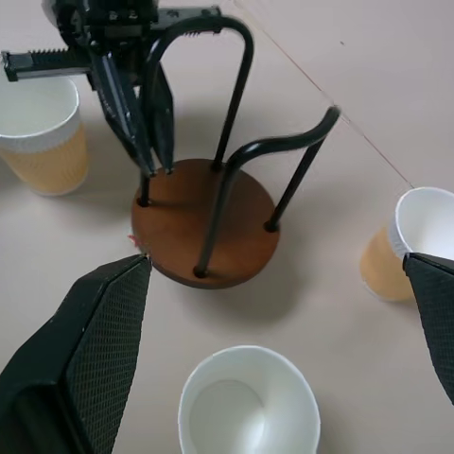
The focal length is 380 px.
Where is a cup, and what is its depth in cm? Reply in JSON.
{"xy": [248, 402], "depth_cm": 26.0}
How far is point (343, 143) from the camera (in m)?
0.399
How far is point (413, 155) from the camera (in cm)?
41.1
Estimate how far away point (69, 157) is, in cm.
28.2
